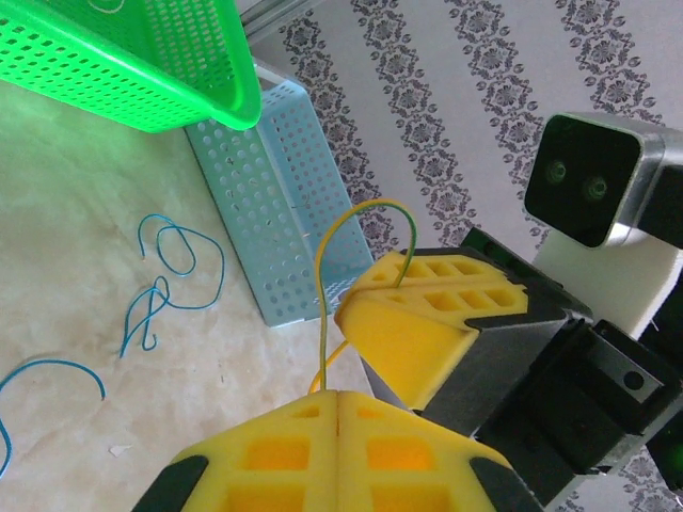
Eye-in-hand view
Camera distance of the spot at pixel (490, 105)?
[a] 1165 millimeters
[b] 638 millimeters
b
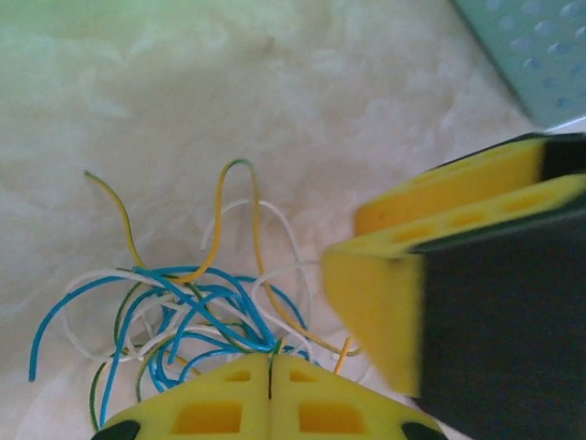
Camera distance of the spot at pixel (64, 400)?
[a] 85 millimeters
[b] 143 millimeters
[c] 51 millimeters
b
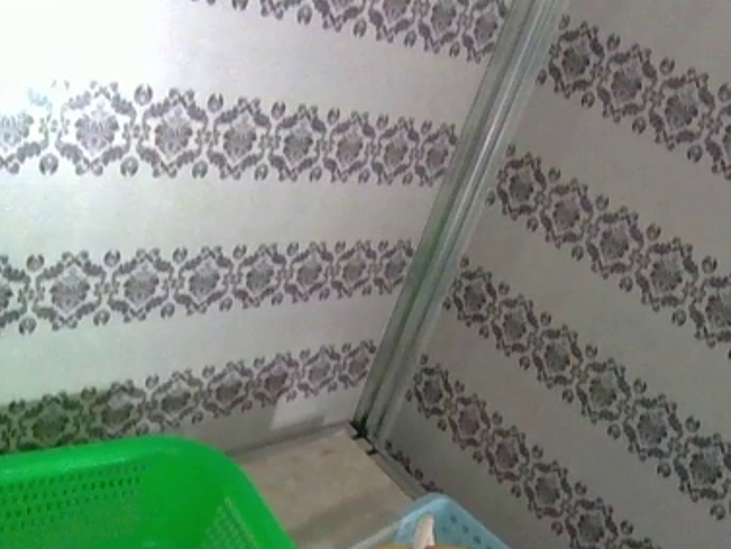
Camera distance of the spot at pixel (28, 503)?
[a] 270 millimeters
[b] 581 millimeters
b
